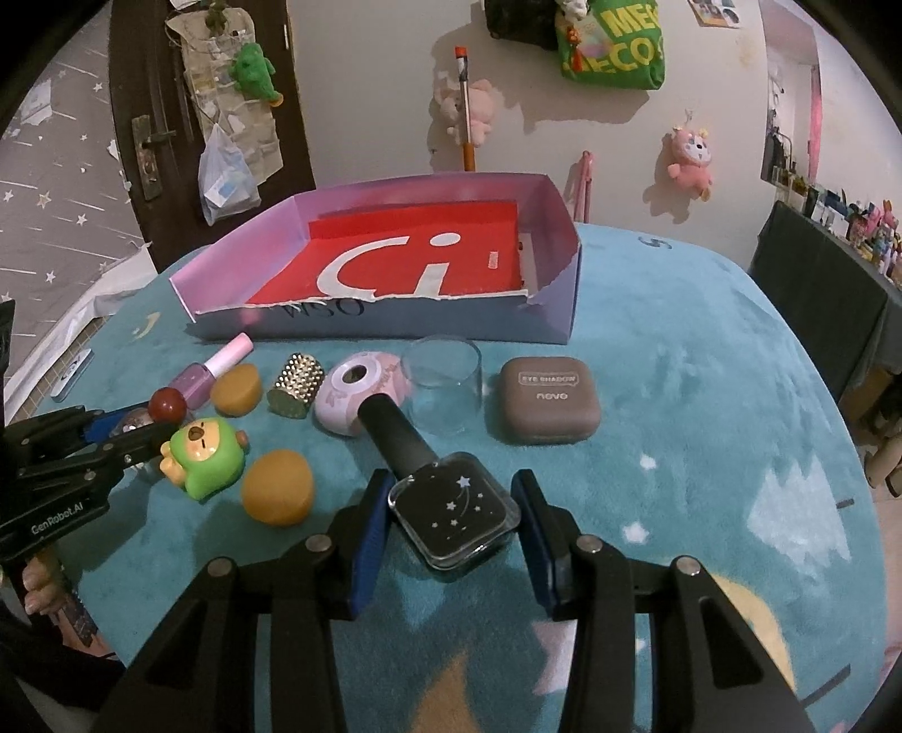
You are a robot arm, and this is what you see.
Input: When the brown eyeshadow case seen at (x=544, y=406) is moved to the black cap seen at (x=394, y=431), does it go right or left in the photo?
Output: Left
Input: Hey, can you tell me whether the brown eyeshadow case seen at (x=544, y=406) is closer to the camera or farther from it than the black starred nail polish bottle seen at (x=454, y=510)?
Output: Farther
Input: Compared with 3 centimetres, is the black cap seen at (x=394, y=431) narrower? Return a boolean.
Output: True
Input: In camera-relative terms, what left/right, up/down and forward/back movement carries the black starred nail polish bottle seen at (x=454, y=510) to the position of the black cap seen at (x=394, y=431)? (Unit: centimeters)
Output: 2.2 centimetres to the left, 2.1 centimetres up, 2.7 centimetres forward
